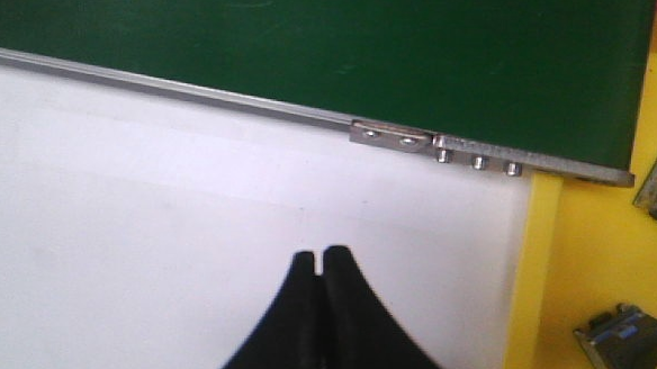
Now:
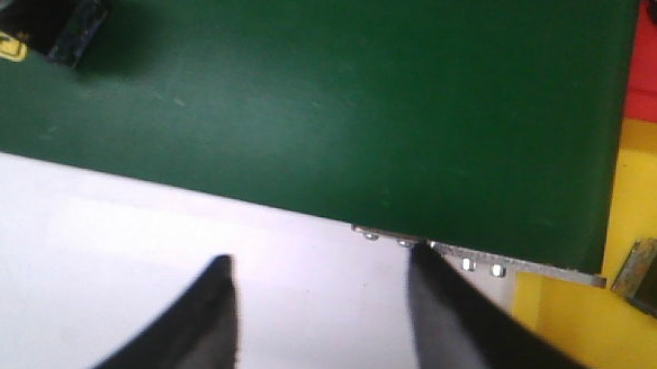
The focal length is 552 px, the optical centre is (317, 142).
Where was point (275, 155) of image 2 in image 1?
[263, 41]
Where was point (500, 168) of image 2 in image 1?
[517, 53]
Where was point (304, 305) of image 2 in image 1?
[298, 224]
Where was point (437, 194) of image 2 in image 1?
[446, 82]
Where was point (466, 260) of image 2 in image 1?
[478, 157]
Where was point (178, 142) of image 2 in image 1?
[154, 27]
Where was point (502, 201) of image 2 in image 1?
[519, 90]
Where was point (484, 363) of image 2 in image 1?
on the gripper
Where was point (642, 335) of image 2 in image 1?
out of view
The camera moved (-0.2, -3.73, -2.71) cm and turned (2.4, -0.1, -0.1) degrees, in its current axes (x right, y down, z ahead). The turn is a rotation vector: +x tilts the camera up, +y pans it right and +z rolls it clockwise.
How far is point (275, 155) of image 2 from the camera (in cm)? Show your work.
Same point in image 1: (263, 41)
Lens distortion: small
Without the rotation = (263, 41) rotated by (-2.4, 0.1, 0.1) degrees = (264, 65)
Parallax in y = 65 - 155 = -90 px
Pixels from centre = 65 - 142 = -77 px
Depth = (focal length * move down - pixels from centre * move ahead) / parallax = (552 * (-3.73) - (-77) * (-2.71)) / (-90) = (-2058.96 - 208.67) / (-90) = -2267.63 / (-90) = 25.2 cm
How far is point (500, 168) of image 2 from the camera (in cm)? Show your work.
Same point in image 1: (517, 53)
Lens distortion: small
Without the rotation = (517, 53) rotated by (-2.4, 0.1, 0.1) degrees = (517, 77)
Parallax in y = 77 - 168 = -91 px
Pixels from centre = 77 - 142 = -65 px
Depth = (focal length * move down - pixels from centre * move ahead) / parallax = (552 * (-3.73) - (-65) * (-2.71)) / (-91) = (-2058.96 - 176.15) / (-91) = -2235.11 / (-91) = 24.6 cm
